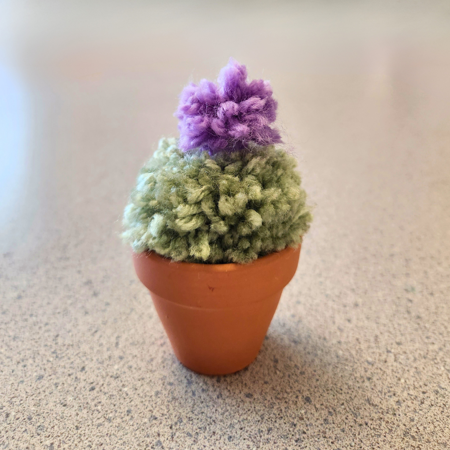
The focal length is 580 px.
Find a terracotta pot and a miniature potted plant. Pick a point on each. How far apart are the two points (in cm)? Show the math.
Terracotta pot: pixel (216, 306), depth: about 15.6 cm
Miniature potted plant: pixel (219, 223), depth: about 15.0 cm
Gap in the image plane: about 2.3 cm
Depth gap = 15.6 - 15.0 = 0.6 cm
Total distance = sqrt(gap in the image plane^2 + depth gap^2) = sqrt(2.3^2 + 0.6^2) = 2.4 cm
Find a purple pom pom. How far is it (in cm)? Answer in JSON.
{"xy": [227, 112], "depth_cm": 15.2}
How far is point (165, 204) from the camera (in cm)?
15.3
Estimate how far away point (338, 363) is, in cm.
18.1
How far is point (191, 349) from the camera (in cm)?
17.0
